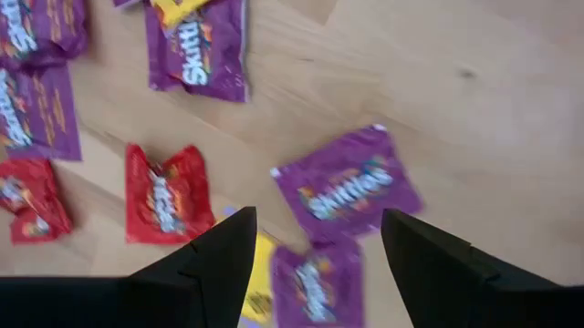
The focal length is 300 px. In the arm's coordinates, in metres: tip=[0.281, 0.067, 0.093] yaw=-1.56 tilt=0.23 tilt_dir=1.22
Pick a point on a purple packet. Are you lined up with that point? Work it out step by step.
Purple packet: at (347, 194)
Spot straight below the gripper: (338, 155)
Offset right in the picture ≈ 0.007 m
Offset up in the picture ≈ -0.025 m
Picture right, in the arm's axes = (cos(yaw), sin(yaw)) = (cos(-1.56), sin(-1.56)) = (0.011, -1.000)
Picture up, in the arm's axes = (-sin(yaw), cos(yaw)) = (1.000, 0.011)
Move = offset right * picture right + offset up * picture up = 0.007 * (0.011, -1.000) + (-0.025) * (1.000, 0.011) = (-0.025, -0.007) m
Target = tip + move = (0.281, 0.067) + (-0.025, -0.007) = (0.256, 0.060) m
Distance to move = sqrt((-0.025)^2 + (-0.007)^2) = 0.026 m
Lined up (within 0.02 m)? 0.026 >= 0.02, so no
